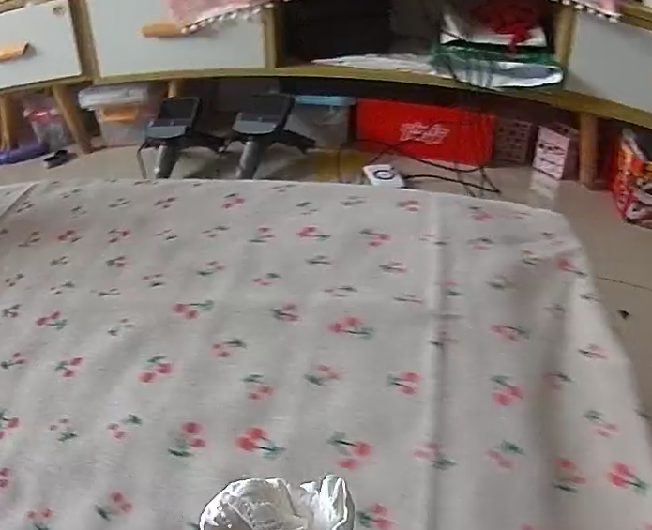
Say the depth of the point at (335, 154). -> 1.18 m.
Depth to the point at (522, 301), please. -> 0.30 m.
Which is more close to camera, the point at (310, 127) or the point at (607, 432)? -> The point at (607, 432).
